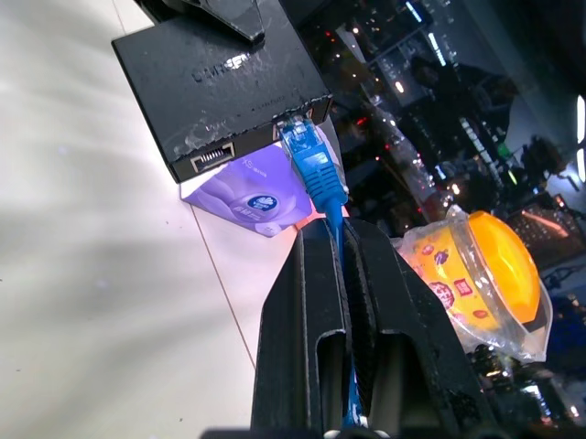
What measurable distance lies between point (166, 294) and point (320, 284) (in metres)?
0.204

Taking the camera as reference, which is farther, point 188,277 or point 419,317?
point 188,277

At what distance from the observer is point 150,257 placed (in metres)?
0.252

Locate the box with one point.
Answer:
(220,82)

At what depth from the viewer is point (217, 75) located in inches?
4.51

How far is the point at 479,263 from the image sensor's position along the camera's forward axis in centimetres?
42.7

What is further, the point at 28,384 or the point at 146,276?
the point at 146,276

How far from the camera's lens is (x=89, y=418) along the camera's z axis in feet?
0.570

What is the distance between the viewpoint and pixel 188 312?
25.7cm

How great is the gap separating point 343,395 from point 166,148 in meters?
0.083

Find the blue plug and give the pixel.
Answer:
(310, 164)

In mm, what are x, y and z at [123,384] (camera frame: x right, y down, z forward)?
(-90, 90, 194)

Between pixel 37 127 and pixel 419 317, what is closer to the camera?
pixel 419 317

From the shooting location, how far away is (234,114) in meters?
0.112

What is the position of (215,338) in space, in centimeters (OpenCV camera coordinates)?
(-5.4, 8.8, 26.7)

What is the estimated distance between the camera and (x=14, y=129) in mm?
216

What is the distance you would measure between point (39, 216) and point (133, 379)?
106 mm

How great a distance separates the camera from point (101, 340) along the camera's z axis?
0.196 meters
